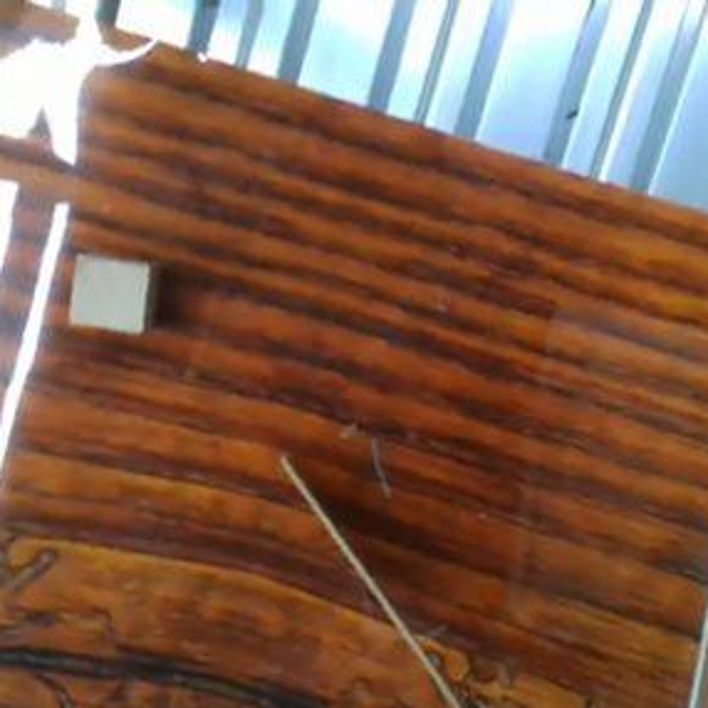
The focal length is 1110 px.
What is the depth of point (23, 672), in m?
0.520
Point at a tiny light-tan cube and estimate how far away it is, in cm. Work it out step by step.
Pixel: (112, 288)
Endpoints: (72, 288), (153, 299)
Size in pixels = √((153 - 72)² + (299 - 288)²) = 82 px
Physical size ≈ 3.4 cm
Depth = focal length · physical size / size in pixels = 1110 · 3.4 / 82 = 46.0 cm
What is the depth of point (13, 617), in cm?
51.6
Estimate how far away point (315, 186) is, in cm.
48.9
